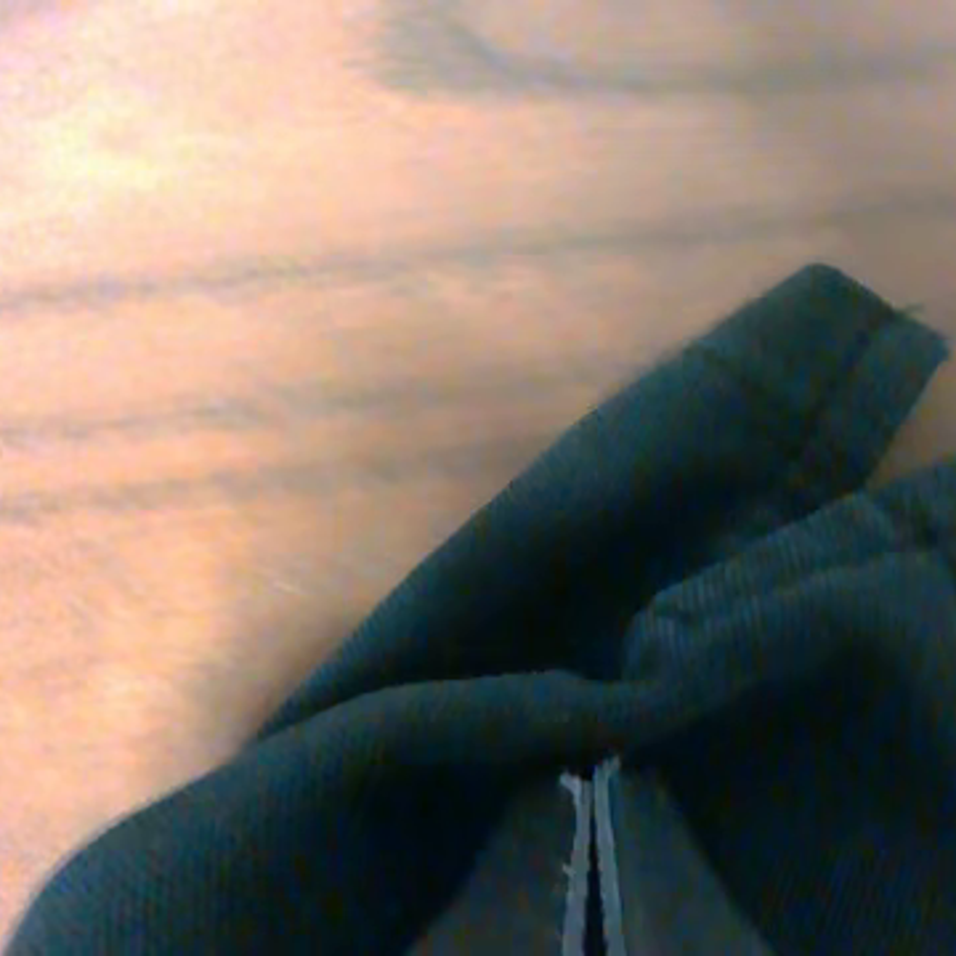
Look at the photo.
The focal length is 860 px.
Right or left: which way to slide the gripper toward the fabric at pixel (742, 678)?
right
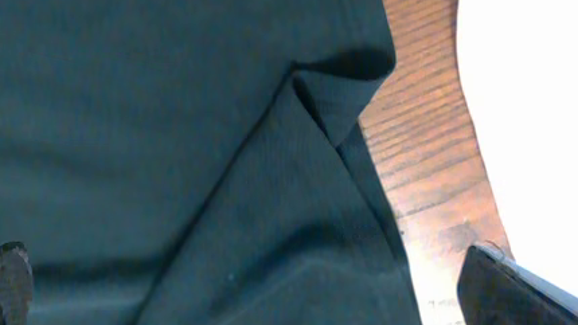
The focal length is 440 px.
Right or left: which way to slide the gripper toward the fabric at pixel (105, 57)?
left
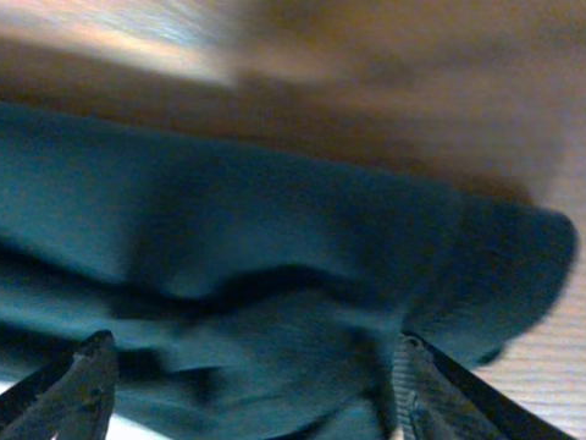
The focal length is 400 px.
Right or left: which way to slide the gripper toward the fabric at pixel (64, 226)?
left
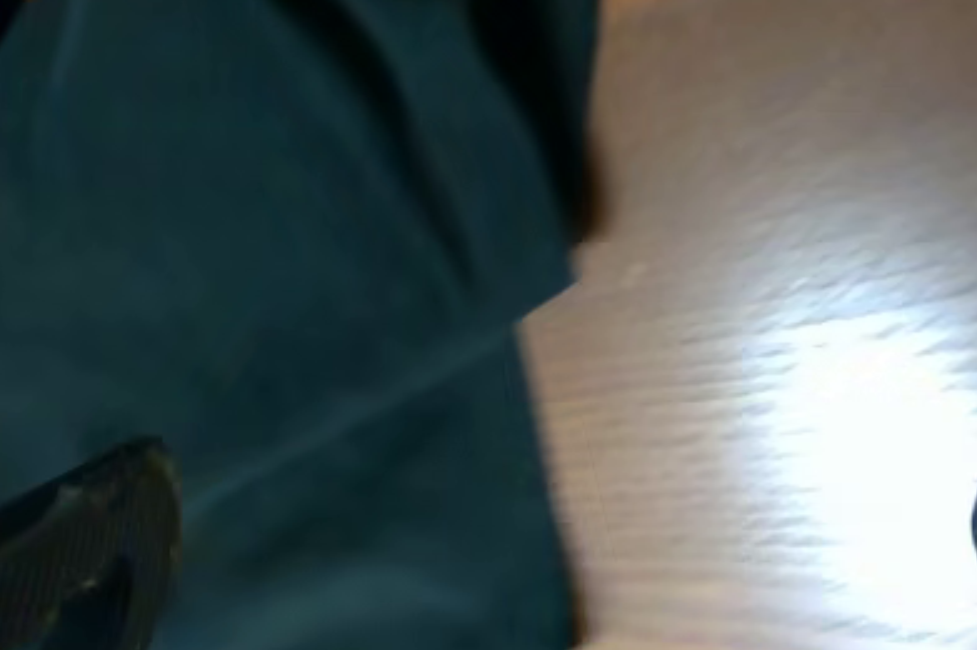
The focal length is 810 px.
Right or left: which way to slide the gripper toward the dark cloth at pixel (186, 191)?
left
